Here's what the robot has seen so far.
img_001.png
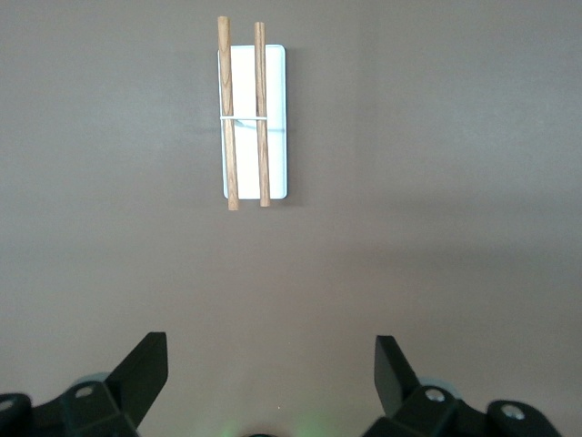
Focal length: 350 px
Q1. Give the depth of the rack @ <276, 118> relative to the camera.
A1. The depth is 0.565 metres.

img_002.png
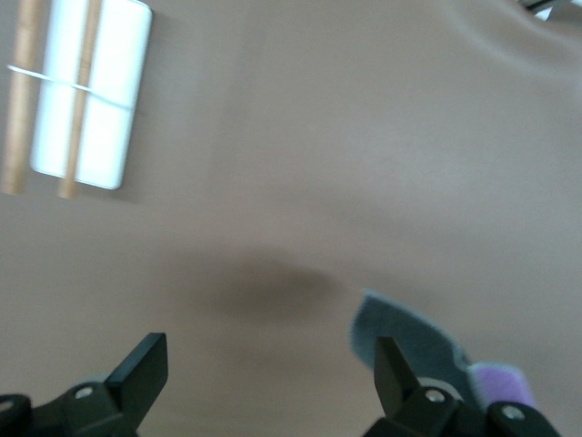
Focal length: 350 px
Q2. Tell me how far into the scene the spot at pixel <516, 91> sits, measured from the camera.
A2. It's 0.540 metres away.

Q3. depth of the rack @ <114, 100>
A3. 0.453 metres from the camera.

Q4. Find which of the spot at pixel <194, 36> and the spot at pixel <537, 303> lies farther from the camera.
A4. I think the spot at pixel <537, 303>.

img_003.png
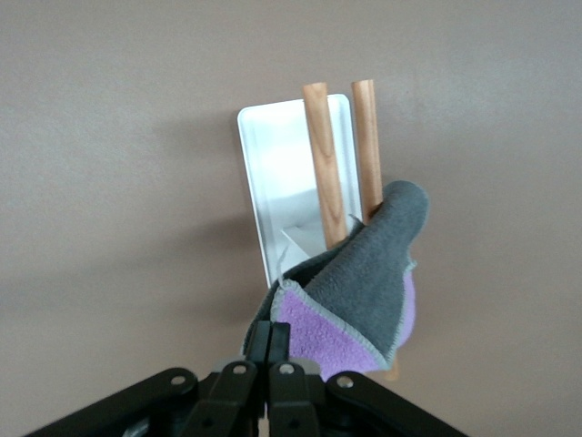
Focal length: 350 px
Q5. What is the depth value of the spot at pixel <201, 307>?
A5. Close to 0.351 metres.

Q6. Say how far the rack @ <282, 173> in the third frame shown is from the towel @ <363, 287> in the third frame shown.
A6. Close to 0.167 metres.

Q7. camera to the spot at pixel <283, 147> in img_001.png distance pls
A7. It's roughly 0.572 metres from the lens.

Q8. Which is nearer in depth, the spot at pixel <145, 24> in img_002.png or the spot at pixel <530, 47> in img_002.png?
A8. It's the spot at pixel <145, 24> in img_002.png.

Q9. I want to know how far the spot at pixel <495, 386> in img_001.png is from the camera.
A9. Maybe 0.633 metres.

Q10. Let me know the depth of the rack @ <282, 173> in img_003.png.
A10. The rack @ <282, 173> in img_003.png sits about 0.336 metres away.

